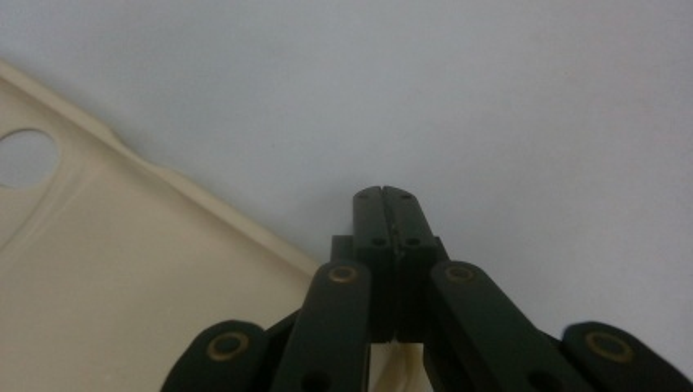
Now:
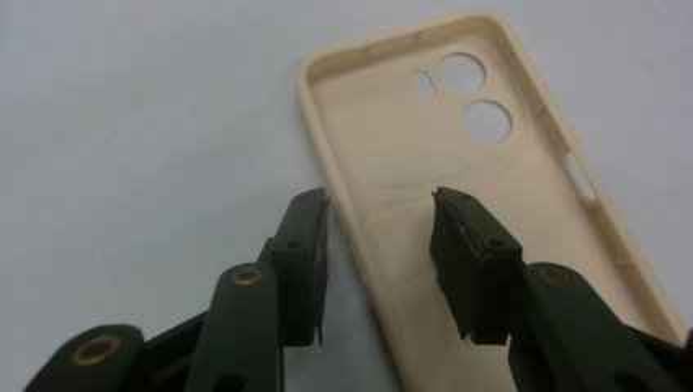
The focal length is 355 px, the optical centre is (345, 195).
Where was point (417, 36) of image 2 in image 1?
out of view
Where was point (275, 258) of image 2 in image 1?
on the gripper
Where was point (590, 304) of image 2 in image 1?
on the gripper
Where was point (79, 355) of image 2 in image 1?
on the gripper
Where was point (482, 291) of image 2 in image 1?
on the gripper
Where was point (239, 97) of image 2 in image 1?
out of view
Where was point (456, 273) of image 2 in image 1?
on the gripper
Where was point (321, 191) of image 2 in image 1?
moved
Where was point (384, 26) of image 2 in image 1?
out of view
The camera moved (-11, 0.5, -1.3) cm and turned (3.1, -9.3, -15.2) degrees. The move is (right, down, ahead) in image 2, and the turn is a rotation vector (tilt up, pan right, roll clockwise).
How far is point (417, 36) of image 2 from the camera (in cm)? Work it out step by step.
Same point in image 1: out of view, so can't triangulate
Estimated depth ≈ 13.3 cm
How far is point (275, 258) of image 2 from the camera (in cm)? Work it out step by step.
Same point in image 1: it moves with the camera, so can't triangulate
Estimated depth ≈ 7.0 cm
